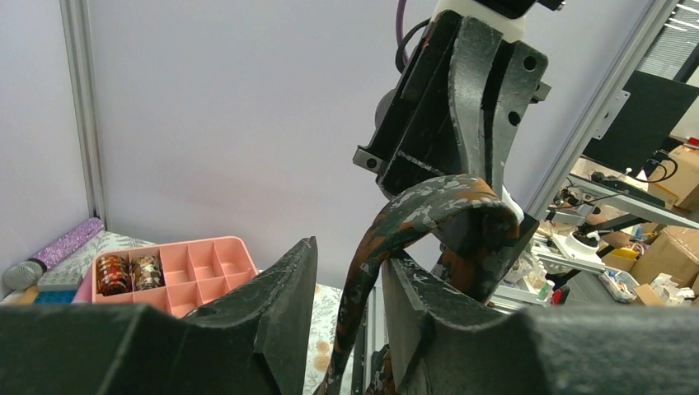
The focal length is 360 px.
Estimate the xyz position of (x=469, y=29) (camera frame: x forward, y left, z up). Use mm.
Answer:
(175, -59, 86)

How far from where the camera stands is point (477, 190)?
0.416ft

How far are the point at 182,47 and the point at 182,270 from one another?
0.493 meters

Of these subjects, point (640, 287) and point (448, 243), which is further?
point (640, 287)

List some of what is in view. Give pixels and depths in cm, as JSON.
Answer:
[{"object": "pink tray", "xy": [210, 267], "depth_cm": 85.6}]

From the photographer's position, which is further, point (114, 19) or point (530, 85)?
point (114, 19)

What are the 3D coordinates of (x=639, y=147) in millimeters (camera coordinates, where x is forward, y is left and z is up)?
(808, -664, 124)

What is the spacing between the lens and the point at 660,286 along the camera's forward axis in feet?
7.736

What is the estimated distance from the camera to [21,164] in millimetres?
664

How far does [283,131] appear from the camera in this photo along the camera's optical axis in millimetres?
783

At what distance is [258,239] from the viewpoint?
925mm

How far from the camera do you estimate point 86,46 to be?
0.710 metres

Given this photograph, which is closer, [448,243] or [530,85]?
[448,243]

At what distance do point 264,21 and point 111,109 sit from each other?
1.319ft

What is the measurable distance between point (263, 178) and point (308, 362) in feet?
1.381

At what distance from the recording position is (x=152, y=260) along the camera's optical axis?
75.4cm

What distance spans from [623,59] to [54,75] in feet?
3.611

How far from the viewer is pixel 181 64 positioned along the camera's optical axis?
0.726 meters
